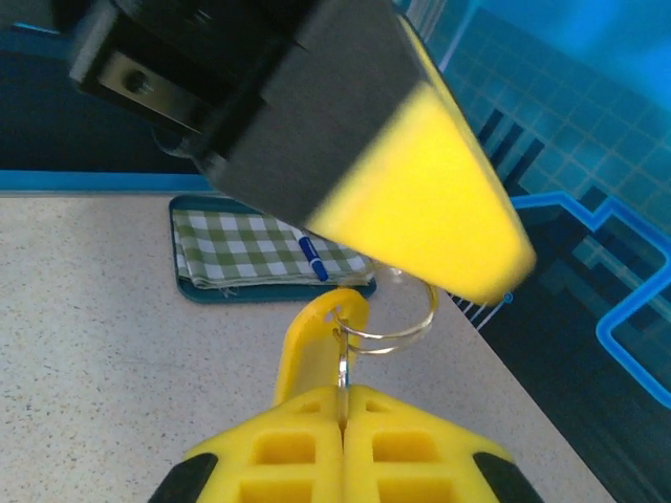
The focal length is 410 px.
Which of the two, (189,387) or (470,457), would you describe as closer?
(470,457)

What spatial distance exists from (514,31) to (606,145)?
0.741 ft

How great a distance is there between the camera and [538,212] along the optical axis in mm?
602

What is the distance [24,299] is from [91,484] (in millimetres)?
224

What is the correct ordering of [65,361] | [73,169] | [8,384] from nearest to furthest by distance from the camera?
[8,384], [65,361], [73,169]

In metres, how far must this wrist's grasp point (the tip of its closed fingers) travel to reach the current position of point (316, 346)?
0.02

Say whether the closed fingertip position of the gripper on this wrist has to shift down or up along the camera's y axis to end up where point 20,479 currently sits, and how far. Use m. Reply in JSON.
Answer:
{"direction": "down", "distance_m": 0.150}

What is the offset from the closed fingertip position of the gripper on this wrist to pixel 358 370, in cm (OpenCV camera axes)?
(2.7, 11.8, 45.3)

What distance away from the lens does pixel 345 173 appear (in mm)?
77

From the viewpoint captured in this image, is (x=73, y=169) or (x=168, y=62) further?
(x=73, y=169)

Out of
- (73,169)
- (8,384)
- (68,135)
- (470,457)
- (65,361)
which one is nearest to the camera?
(470,457)

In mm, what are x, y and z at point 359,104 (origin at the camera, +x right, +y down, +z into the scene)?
(4, -29, 77)

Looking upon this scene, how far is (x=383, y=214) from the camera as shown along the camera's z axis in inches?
2.98

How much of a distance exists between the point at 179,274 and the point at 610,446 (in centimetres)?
61.6

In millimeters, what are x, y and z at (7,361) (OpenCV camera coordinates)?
(-323, 103, 398)

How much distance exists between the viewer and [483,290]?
81mm

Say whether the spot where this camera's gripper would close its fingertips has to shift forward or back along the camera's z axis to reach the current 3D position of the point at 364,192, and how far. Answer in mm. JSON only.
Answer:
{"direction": "back", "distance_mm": 18}

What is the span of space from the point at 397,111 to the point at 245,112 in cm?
4.7

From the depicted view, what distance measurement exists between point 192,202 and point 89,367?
0.991ft

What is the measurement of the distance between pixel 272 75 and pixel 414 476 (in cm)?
8.2

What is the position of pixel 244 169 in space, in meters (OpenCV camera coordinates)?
(-0.020, -0.019, 0.091)

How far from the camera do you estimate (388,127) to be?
0.07 meters

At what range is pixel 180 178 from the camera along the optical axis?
73.1 centimetres

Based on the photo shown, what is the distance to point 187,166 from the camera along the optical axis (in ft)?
2.40

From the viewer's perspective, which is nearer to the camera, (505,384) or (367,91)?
(367,91)

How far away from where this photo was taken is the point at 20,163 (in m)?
0.60

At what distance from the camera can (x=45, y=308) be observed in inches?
17.70
